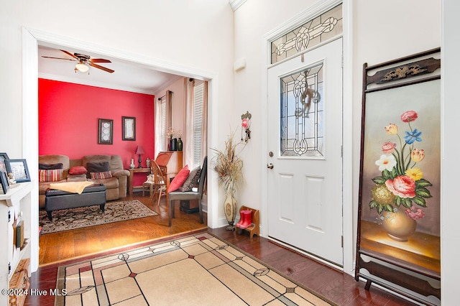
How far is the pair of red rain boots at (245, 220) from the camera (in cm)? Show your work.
Edges: (244, 209), (244, 228)
Physical size ≈ 26.8 cm
Size in the image = 228 - 209 = 19 px
Focal length ≈ 230 px
Distance = focal length * physical size / size in the image = 230 * 26.8 / 19 = 324.4 cm
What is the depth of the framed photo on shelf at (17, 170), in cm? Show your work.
Edges: (18, 158), (18, 183)
Physical size ≈ 20.5 cm
Size in the image = 183 - 158 = 25 px
Distance = focal length * physical size / size in the image = 230 * 20.5 / 25 = 188.6 cm
